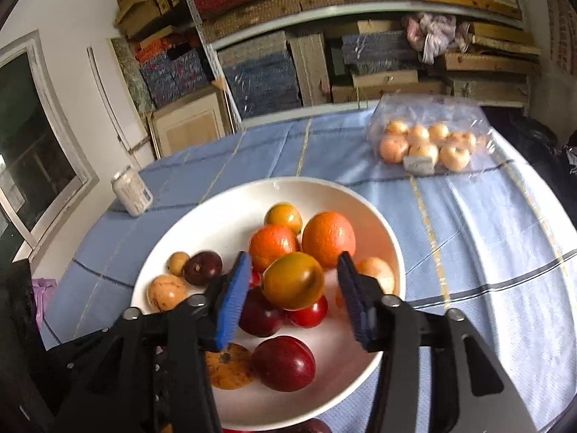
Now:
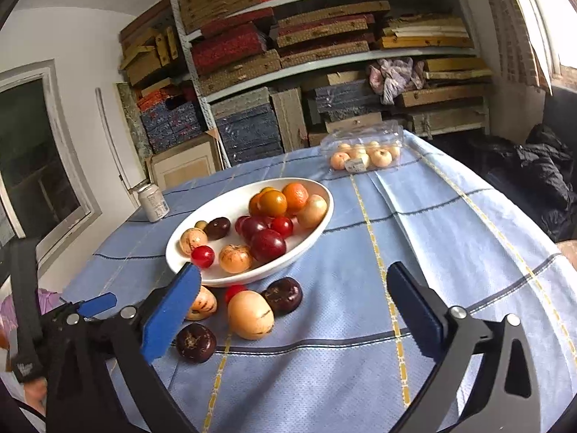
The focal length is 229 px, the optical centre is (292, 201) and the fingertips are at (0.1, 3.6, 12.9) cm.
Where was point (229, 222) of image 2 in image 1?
[219, 261]
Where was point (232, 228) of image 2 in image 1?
[225, 274]
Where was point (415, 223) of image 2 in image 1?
[508, 308]
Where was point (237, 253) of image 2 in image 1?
[229, 376]
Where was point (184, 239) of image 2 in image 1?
[151, 296]
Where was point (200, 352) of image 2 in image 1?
out of view
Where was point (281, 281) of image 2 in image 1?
[301, 429]
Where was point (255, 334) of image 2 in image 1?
out of view
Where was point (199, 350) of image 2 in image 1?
out of view
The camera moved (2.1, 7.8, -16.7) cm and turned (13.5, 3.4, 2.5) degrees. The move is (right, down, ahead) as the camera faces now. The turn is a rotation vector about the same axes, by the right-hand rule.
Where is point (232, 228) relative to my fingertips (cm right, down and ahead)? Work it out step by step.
In image 1: (225, 274)
Lens distortion: small
Without the rotation = (225, 274) rotated by (-13.5, -3.4, -2.5) degrees = (206, 346)
Shift in y = 346 - 228 = 118 px
Pixels from centre = 346 - 201 = 145 px
Depth = (focal length * move down - pixels from centre * move ahead) / shift = (229 * 7.8 - 145 * (-16.7)) / 118 = (1786.2 - (-2421.5)) / 118 = 4207.7 / 118 = 35.7 cm
Right of the camera ~ -9.7 cm
Down from the camera ~ 4.5 cm
From the fingertips = (right, down, depth) - fingertips = (-9.7, 4.5, 35.7) - (0.1, 3.6, 12.9) = (-9.8, 0.9, 22.8) cm
Between the fingers? no
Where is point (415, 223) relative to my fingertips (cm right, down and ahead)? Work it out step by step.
In image 1: (508, 308)
Lens distortion: too large to triangulate
Estimated depth ~ 26.0 cm
Right of the camera ~ 15.6 cm
Down from the camera ~ 2.9 cm
From the fingertips = (right, down, depth) - fingertips = (15.6, 2.9, 26.0) - (0.1, 3.6, 12.9) = (15.5, -0.7, 13.1) cm
Between the fingers? no
